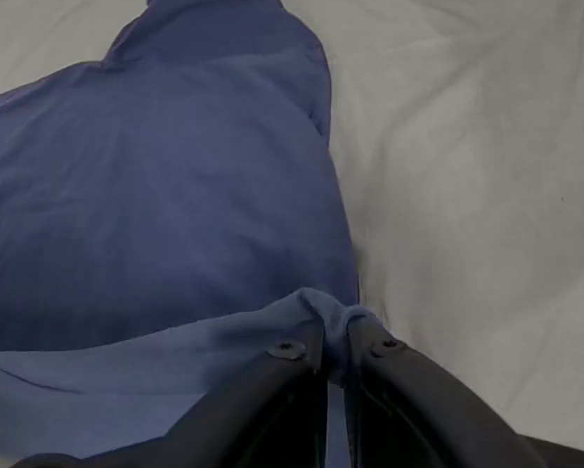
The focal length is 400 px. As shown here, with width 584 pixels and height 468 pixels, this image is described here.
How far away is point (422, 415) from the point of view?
0.222 feet

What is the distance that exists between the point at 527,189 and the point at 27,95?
19.65 inches

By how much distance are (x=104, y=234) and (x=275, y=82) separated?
18.2 cm

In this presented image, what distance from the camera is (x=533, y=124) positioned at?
27.0 cm

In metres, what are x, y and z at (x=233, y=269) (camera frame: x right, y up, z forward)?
(-0.036, -0.022, 0.250)

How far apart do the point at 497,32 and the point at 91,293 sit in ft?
1.372

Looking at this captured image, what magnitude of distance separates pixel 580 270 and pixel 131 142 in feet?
1.161

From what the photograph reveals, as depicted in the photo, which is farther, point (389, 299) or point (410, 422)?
point (389, 299)

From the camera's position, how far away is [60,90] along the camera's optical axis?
366mm

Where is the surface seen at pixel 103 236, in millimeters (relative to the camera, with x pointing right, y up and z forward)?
(-139, -6, 279)

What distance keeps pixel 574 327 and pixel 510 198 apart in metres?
0.100

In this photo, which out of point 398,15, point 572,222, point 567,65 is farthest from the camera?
point 398,15

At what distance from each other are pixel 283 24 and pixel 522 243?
0.959 feet

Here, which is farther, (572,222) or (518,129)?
(518,129)

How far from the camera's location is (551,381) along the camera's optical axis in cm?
19.7

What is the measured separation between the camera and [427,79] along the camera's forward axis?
30.5 centimetres

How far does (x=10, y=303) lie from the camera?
10.45 inches

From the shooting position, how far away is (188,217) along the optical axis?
27.3 centimetres

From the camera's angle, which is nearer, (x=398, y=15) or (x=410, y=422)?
(x=410, y=422)

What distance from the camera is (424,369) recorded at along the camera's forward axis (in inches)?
3.17

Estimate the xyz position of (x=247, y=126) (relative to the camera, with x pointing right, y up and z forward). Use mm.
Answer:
(-36, 81, 299)

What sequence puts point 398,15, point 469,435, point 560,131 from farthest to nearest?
point 398,15 → point 560,131 → point 469,435

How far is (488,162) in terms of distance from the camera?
0.265 meters
